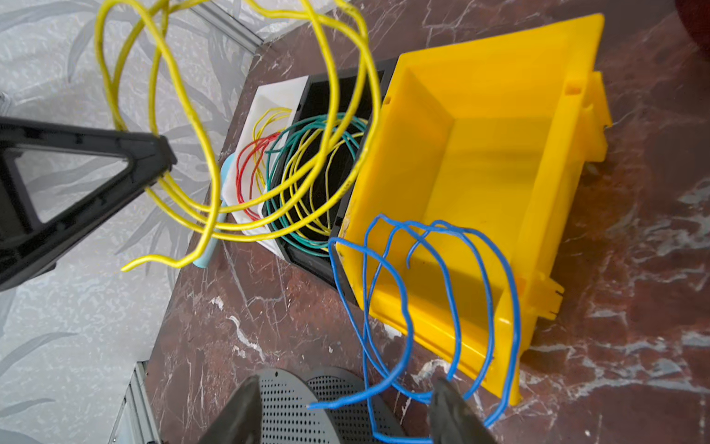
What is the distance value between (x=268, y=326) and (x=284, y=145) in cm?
21.2

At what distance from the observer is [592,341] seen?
18.3 centimetres

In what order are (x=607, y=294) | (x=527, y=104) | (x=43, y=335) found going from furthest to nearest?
(x=43, y=335), (x=527, y=104), (x=607, y=294)

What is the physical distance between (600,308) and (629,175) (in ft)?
0.24

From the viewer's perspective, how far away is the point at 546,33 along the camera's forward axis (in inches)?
6.32

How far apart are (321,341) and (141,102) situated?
1.959 feet

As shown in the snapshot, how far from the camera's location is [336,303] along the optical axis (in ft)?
1.05

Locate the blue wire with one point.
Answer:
(381, 218)

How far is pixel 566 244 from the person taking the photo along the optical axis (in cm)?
20.1

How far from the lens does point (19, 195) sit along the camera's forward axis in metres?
0.12

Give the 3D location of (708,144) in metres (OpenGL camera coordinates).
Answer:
(0.183, 0.038, -0.171)

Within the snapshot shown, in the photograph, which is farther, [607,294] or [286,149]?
[286,149]

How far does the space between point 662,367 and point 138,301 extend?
2.661 feet

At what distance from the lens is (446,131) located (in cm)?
26.6

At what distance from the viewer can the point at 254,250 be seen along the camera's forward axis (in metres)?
0.46

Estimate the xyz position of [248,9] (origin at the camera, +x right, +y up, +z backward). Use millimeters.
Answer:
(-221, 410, -623)

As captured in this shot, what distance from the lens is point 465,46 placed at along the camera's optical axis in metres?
0.19

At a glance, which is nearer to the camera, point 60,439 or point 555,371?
point 555,371
